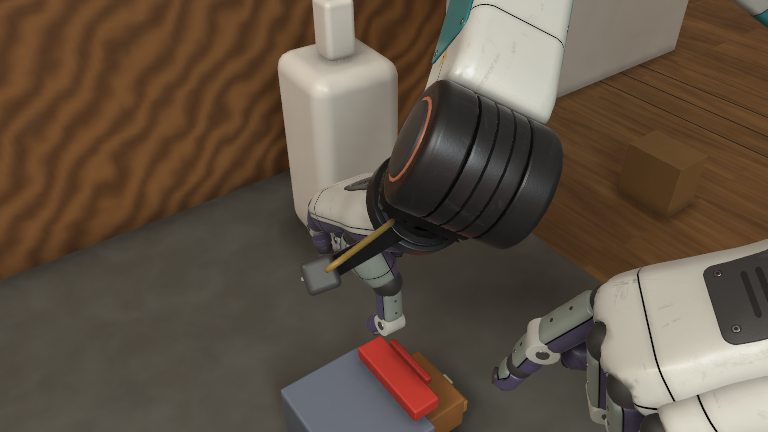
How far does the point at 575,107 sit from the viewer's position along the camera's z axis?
8.110 feet

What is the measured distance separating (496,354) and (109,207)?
0.469 metres

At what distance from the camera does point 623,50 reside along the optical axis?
8.651 feet

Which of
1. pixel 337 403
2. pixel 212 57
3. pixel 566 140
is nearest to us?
pixel 337 403

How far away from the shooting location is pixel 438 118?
0.295 meters

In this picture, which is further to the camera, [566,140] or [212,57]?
[566,140]

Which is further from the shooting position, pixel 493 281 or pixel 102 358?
pixel 493 281

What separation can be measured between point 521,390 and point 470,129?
364mm

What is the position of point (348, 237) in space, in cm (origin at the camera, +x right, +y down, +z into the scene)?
(-2.4, 1.5, 43.4)

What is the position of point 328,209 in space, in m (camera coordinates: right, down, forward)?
(-0.039, -0.005, 0.447)

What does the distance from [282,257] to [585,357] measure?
0.480 metres

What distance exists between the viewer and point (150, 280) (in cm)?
70.8

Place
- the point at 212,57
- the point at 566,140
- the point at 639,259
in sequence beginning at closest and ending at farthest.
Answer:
the point at 212,57 < the point at 639,259 < the point at 566,140

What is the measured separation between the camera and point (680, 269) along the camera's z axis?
0.813 ft

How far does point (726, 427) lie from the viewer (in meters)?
0.213

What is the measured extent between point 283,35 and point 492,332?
422 millimetres

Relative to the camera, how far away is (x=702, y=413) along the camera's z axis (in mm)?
217

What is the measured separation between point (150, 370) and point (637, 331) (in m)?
0.500

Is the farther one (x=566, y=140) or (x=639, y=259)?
(x=566, y=140)

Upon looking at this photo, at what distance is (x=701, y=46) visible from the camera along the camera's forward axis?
2.901m

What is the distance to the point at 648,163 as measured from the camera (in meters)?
1.900

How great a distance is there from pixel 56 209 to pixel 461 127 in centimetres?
57.4

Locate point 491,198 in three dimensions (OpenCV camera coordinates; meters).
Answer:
(0.051, -0.008, 0.304)
